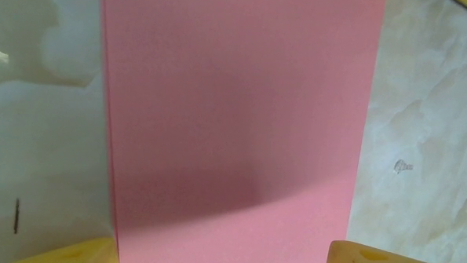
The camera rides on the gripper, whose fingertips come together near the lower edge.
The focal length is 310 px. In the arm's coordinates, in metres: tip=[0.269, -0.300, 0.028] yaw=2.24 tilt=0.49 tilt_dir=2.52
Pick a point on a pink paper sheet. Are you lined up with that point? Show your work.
Pink paper sheet: at (240, 52)
Spot straight below the gripper: (203, 228)
Error right in the image ≈ 0.013 m
Error up in the image ≈ 0.057 m
Image right, in the arm's axes = (cos(yaw), sin(yaw)) = (cos(2.24), sin(2.24)) = (-0.620, 0.784)
Image up, in the arm's axes = (-sin(yaw), cos(yaw)) = (-0.784, -0.620)
Move = error right · image right + error up · image up = 0.013 · (-0.620, 0.784) + 0.057 · (-0.784, -0.620) = (-0.053, -0.025) m
Target = tip + move = (0.269, -0.300) + (-0.053, -0.025) = (0.216, -0.325) m
Length of the move = √((-0.053)² + (-0.025)²) = 0.059 m
Lined up (within 0.02 m)? 0.059 ≥ 0.02, so no
